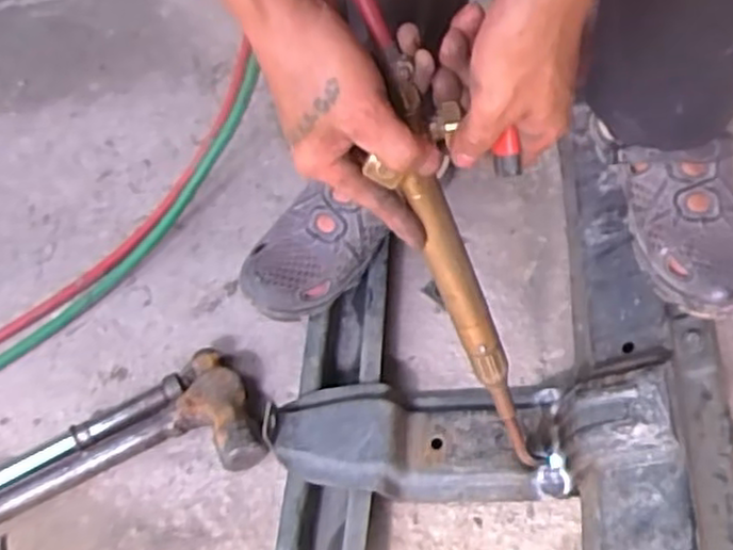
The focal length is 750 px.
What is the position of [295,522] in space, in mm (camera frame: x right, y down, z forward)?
(-52, 196, 611)

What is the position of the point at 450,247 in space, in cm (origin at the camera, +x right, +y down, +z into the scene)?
(5.5, -1.7, 46.9)

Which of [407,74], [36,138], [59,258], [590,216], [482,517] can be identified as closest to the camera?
[407,74]

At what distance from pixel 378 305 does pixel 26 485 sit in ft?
1.120

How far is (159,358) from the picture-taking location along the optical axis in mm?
763

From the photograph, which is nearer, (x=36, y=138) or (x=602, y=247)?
(x=602, y=247)

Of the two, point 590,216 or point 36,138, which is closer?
point 590,216

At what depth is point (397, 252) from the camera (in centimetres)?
75.9

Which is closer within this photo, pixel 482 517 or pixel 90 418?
pixel 482 517

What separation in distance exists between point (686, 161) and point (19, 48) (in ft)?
2.885

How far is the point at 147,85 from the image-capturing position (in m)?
0.983

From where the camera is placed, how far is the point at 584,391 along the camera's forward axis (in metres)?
0.591

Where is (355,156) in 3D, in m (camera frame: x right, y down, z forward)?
(-0.004, -0.068, 0.426)

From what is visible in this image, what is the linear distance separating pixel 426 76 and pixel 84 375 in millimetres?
503

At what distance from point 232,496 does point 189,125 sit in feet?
1.513

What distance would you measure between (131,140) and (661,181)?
61.4cm

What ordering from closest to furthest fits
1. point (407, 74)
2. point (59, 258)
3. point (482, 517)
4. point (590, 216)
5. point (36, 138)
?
point (407, 74) < point (482, 517) < point (590, 216) < point (59, 258) < point (36, 138)

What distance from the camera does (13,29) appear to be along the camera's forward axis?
1089mm

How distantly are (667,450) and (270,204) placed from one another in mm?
503

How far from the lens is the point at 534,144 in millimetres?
415

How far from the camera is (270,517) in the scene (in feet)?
2.171

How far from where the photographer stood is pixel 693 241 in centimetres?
59.3

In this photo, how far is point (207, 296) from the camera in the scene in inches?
30.95
